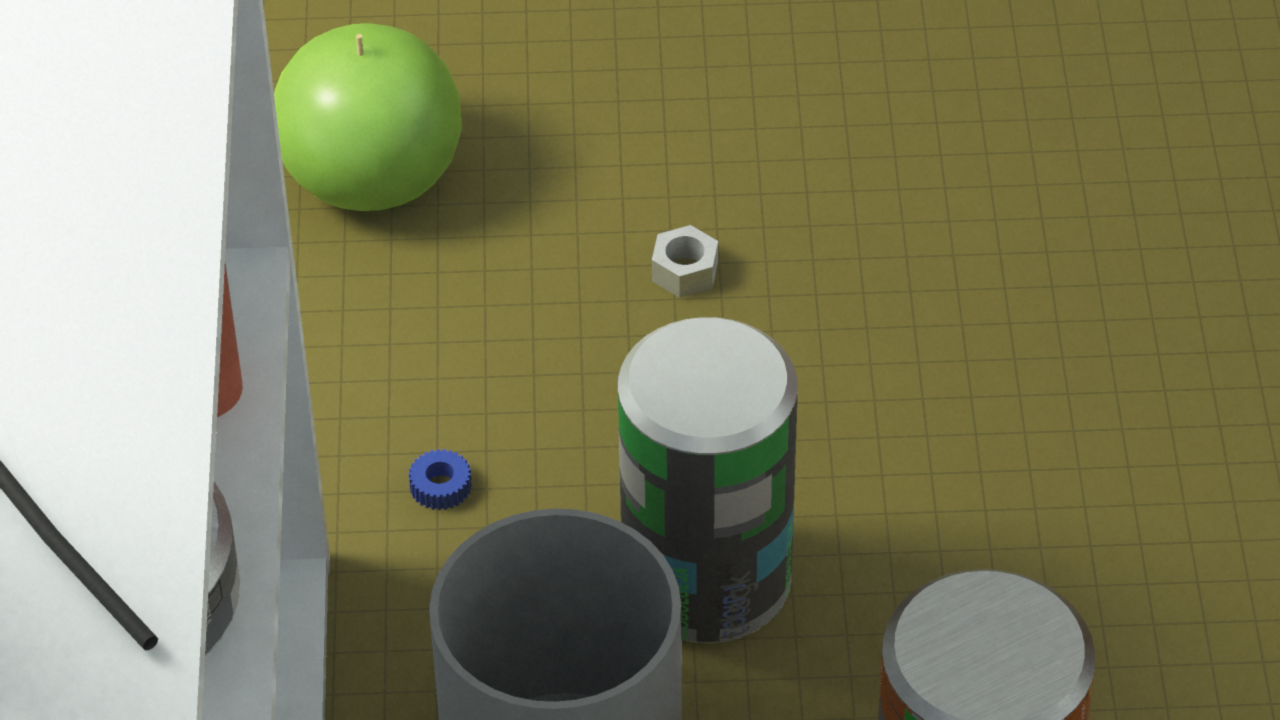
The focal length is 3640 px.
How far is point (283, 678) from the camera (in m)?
1.381
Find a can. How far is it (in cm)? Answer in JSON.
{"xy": [712, 468], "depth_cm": 131.8}
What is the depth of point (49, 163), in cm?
106.5
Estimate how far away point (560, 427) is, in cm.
147.5
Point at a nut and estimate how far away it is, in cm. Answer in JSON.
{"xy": [684, 248], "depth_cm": 153.2}
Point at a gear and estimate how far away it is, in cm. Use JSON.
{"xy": [440, 468], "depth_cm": 145.6}
